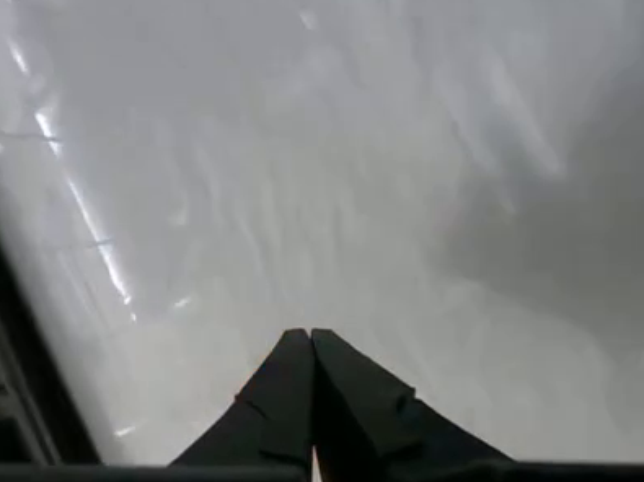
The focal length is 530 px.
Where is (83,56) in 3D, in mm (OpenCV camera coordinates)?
(-89, -69, 192)

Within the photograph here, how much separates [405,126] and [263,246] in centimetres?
5.9

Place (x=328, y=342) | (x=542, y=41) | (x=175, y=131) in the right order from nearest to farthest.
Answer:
1. (x=328, y=342)
2. (x=542, y=41)
3. (x=175, y=131)

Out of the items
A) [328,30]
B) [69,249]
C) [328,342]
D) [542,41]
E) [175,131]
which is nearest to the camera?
[328,342]

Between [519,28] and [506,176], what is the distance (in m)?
0.03

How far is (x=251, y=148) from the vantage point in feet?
0.54

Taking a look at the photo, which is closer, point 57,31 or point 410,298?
point 410,298

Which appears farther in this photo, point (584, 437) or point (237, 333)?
point (237, 333)

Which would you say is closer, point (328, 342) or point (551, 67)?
point (328, 342)

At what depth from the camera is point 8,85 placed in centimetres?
21.9

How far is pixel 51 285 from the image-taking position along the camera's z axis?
0.23 metres

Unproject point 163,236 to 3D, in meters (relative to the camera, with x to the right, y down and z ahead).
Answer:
(-0.058, -0.001, 0.190)

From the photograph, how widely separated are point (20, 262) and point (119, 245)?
0.258 feet

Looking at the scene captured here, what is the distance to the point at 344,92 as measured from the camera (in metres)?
0.14

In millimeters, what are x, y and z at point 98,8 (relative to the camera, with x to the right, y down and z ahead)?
(-79, -83, 183)

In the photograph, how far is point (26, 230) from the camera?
0.23 meters

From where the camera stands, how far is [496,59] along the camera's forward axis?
0.12 m

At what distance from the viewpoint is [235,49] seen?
159 millimetres

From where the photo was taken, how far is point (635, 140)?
4.55 inches

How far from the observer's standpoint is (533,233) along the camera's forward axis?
0.13 metres

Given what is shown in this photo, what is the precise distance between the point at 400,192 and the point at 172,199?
84 millimetres

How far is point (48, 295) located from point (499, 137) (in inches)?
8.19

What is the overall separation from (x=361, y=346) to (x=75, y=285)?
0.14m
